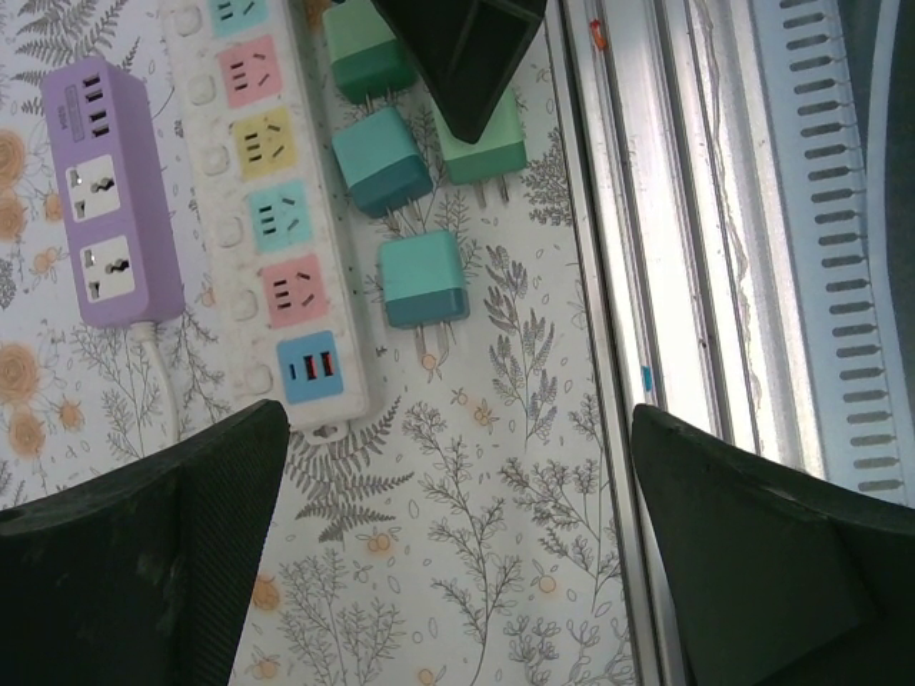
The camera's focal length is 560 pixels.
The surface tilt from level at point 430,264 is 4°.
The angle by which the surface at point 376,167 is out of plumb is 89°.
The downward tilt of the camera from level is 78°.
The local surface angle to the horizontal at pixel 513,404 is 0°.
